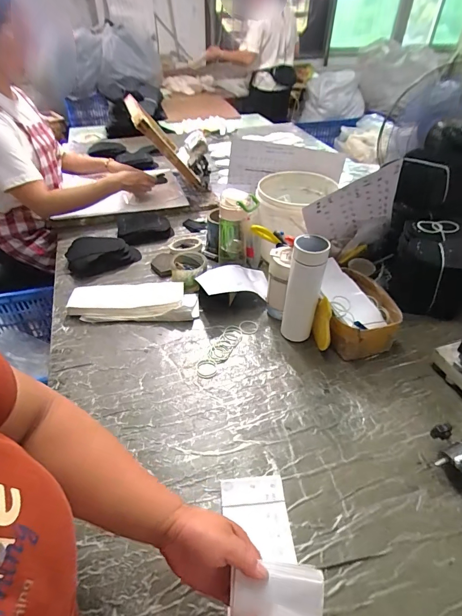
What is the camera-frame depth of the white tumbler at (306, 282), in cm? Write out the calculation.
Edges: (313, 234), (297, 342)
Physical size parallel to the image plane ≈ 22.0 cm
Apparent size = √((313 - 297)² + (342 - 234)²) = 109 px
Focal length ≈ 350 px
Distance from the camera = focal length × physical size / apparent size = 350 × 22.0 / 109 = 70.6 cm
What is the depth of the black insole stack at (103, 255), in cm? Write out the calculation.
Edges: (67, 267), (138, 250)
Physical size parallel to the image plane ≈ 20.3 cm
Apparent size = √((138 - 67)² + (267 - 250)²) = 73 px
Distance from the camera = focal length × physical size / apparent size = 350 × 20.3 / 73 = 97.3 cm
